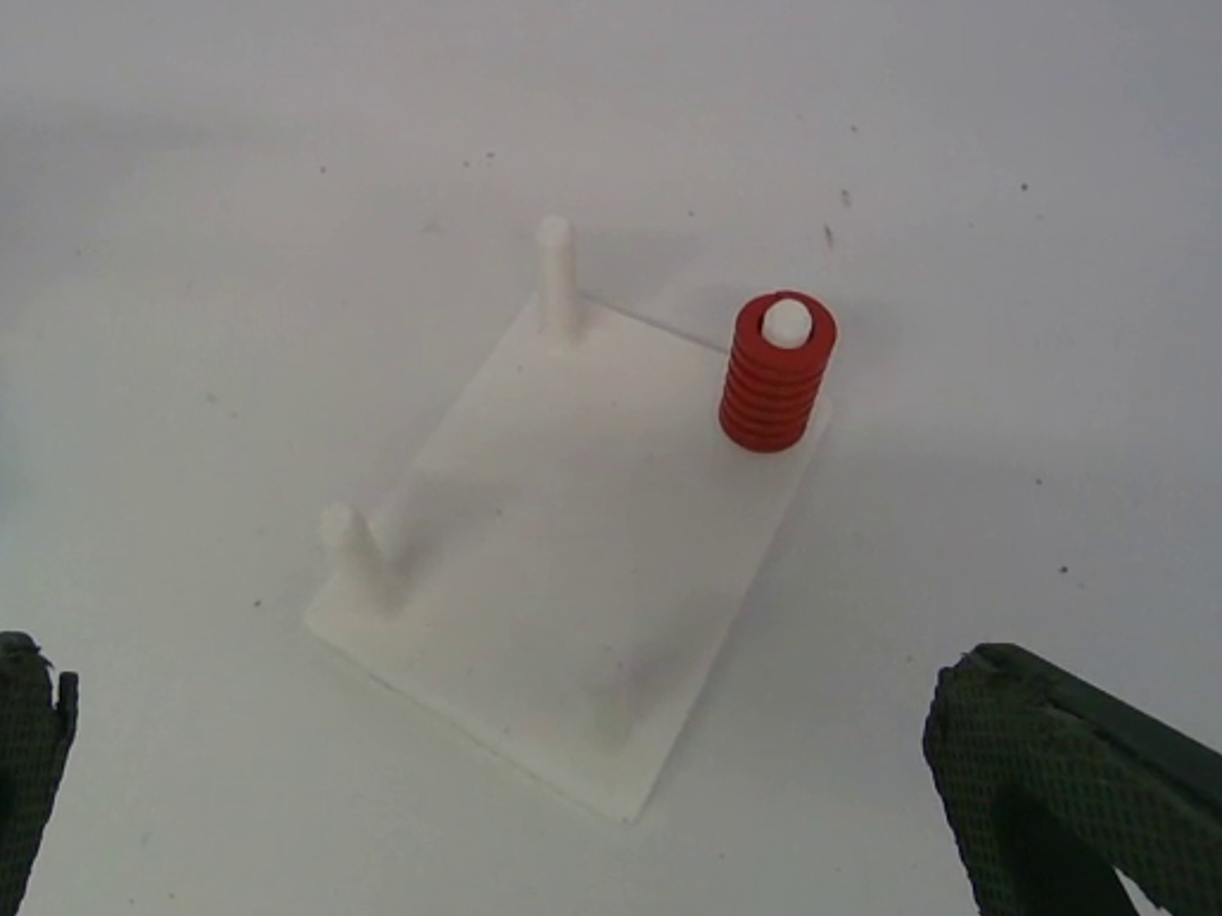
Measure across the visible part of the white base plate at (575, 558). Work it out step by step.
Real size ≈ 16.7 cm
Opposite edges: (444, 718), (701, 339)
Size in pixels = √((701 - 444)² + (718 - 339)²) = 458 px
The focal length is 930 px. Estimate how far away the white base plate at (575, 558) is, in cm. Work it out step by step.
Distance = focal length × real size / size in pixels = 930 × 16.7 / 458 = 33.9 cm
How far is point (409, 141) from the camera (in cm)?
45.1
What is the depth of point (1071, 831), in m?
0.073
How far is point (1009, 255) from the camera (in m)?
0.370
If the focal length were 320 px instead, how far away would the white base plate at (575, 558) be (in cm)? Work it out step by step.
Distance = focal length × real size / size in pixels = 320 × 16.7 / 458 = 11.7 cm
